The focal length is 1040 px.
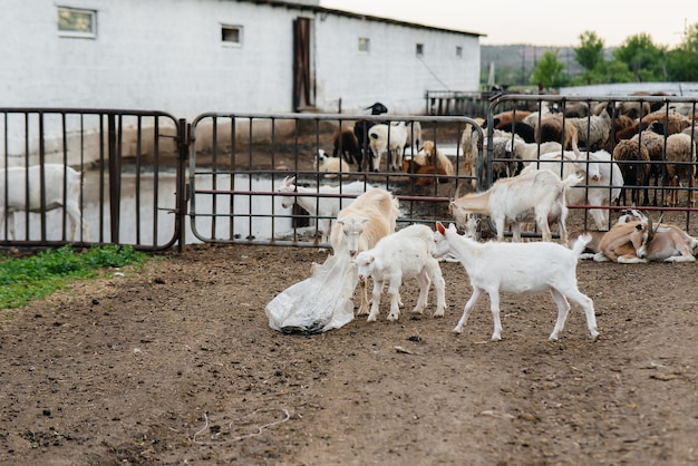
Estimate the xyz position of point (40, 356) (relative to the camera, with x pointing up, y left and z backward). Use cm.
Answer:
(-88, 219, -741)

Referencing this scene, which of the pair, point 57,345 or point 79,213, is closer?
point 57,345

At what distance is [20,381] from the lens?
6801mm

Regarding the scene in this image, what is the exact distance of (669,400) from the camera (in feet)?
18.5

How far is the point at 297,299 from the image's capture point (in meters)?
8.10

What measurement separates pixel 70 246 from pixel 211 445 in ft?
20.4

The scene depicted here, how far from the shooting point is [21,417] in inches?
242

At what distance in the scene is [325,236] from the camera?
467 inches

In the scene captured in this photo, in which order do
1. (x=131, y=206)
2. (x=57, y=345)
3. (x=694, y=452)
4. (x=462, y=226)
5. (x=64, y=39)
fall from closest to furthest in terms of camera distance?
(x=694, y=452) → (x=57, y=345) → (x=462, y=226) → (x=131, y=206) → (x=64, y=39)

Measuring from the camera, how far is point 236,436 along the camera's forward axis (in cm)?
570

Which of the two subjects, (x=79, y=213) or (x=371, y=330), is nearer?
(x=371, y=330)

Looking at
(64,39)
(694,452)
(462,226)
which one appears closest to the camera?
(694,452)

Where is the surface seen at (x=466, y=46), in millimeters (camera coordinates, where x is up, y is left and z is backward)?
(7849, -4944, -43781)

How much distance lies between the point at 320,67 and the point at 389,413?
2510cm

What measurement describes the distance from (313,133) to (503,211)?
1967cm

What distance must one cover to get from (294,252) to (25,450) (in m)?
5.99

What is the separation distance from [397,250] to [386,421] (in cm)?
243

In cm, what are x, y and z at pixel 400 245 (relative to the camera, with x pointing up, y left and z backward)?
(-10, -39, -793)

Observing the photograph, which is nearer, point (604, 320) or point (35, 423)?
point (35, 423)

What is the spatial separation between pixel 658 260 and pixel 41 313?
19.7 feet

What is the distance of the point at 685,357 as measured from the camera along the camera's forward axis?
21.1ft

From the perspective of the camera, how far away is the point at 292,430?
5691mm

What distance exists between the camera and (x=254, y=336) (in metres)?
7.80
